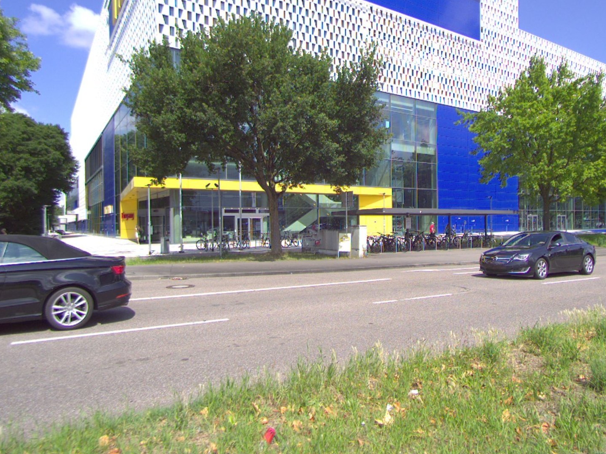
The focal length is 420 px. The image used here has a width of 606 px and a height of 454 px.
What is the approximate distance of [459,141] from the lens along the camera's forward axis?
52318 mm

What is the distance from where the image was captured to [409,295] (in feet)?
26.9

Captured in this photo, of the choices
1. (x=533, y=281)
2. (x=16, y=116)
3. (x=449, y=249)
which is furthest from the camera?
(x=16, y=116)

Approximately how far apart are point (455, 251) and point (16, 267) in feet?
73.0

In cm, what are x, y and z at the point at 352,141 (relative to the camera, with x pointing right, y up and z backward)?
(212, 356, -1795)

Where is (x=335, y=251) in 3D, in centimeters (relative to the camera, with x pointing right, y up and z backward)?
(165, -118, -2120)

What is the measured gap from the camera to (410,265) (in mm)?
16370

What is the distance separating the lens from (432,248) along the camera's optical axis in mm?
26502

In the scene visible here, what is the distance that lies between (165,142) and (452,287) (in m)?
11.9

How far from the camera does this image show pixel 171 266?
1427cm

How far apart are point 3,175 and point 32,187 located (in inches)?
166

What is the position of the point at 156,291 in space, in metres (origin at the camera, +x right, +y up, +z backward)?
(-3.29, -1.39, -9.31)

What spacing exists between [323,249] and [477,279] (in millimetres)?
13593

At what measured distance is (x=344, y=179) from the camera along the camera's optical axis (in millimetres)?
22942

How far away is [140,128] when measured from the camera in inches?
696

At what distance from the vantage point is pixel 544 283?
9996 mm

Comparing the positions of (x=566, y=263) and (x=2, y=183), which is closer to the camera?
(x=566, y=263)

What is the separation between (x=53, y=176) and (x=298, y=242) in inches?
1936

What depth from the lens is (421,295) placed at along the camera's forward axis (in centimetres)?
827

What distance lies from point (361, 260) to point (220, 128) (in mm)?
9090

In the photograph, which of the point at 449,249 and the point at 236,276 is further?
the point at 449,249

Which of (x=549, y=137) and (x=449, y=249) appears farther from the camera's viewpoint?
(x=549, y=137)

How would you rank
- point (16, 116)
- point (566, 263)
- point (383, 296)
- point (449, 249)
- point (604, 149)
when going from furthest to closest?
point (16, 116) > point (604, 149) > point (449, 249) > point (566, 263) > point (383, 296)
